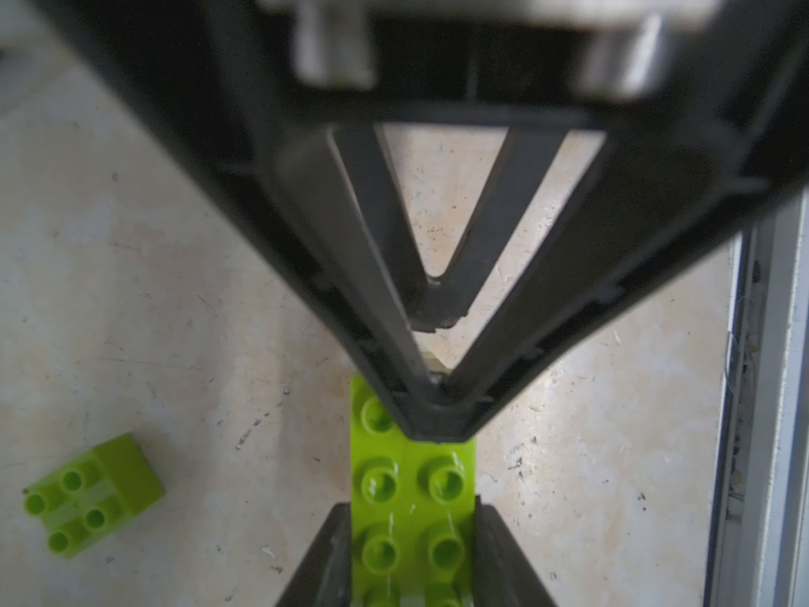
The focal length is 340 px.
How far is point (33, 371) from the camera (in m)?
0.144
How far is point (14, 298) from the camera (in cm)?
14.2
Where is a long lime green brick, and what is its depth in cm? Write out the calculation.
Pixel: (103, 487)
Edge pixels: (70, 461), (114, 530)
Size in pixels = sqrt((114 - 70)**2 + (530 - 461)**2) = 82 px
Physical size ~ 2.9 cm
Distance = focal length * physical size / size in pixels = 340 * 2.9 / 82 = 12.0 cm
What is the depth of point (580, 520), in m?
0.156
